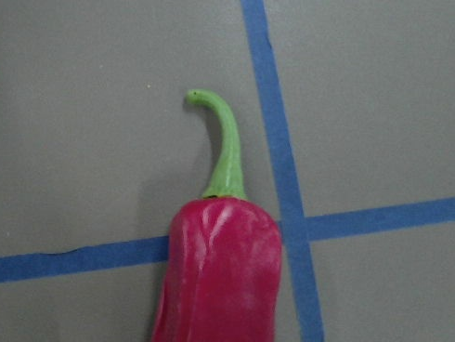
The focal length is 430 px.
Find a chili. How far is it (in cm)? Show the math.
Position in the image: (217, 304)
Endpoints: (169, 237), (282, 257)
Size in pixels = √((282 − 169)² + (257 − 237)²) = 115 px
True size ≈ 4.0 cm
Depth = focal length × true size / size in pixels = 430 × 4.0 / 115 = 15.0 cm
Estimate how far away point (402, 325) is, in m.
0.17
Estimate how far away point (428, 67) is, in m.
0.19
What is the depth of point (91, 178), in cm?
17.7
